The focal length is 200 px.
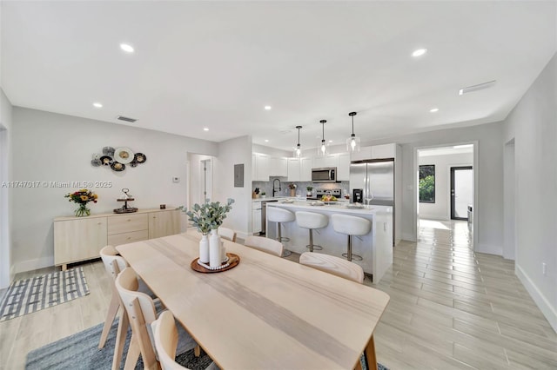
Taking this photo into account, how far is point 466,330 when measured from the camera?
1.80 meters

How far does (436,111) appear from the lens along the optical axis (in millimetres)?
3238

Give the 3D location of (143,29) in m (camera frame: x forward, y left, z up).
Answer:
(1.53, 1.03, 1.19)

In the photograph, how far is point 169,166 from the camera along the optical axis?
15.1 ft

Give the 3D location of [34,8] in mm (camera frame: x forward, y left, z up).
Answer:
(1339, 1633, 1184)

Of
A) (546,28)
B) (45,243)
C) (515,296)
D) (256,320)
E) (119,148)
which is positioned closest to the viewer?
(256,320)

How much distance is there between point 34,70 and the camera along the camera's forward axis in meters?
2.06

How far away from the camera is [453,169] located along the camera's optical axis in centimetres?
723

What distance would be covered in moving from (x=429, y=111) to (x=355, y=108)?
1271mm

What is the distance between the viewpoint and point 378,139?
5125 millimetres

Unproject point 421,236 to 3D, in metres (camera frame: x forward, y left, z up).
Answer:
(5.04, -3.61, -1.30)

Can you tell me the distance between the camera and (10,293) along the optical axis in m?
2.42

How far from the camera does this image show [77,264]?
3.30 m

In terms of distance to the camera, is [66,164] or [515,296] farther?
[66,164]

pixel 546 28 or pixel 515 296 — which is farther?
pixel 515 296

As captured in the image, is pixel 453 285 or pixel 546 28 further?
pixel 453 285

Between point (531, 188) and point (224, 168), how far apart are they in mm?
5402

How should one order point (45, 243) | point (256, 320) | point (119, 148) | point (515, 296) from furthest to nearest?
1. point (119, 148)
2. point (45, 243)
3. point (515, 296)
4. point (256, 320)

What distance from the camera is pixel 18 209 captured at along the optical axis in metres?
3.01

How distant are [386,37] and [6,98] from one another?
461 cm

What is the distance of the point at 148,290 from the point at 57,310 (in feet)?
4.63

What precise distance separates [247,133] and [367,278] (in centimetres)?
362

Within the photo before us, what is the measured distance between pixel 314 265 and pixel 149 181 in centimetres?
421
